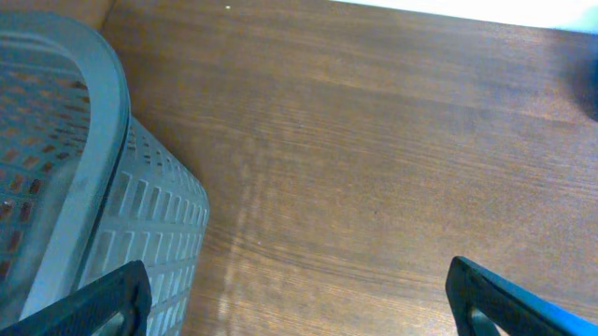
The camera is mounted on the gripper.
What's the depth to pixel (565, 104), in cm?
roughly 41.9 centimeters
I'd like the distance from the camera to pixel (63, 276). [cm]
roughly 13.8 centimeters
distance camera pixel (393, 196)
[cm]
roughly 40.8 centimeters
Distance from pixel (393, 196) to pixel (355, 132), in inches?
roughly 4.1 inches
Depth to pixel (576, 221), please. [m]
roughly 0.380 meters
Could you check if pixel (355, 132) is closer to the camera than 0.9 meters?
yes
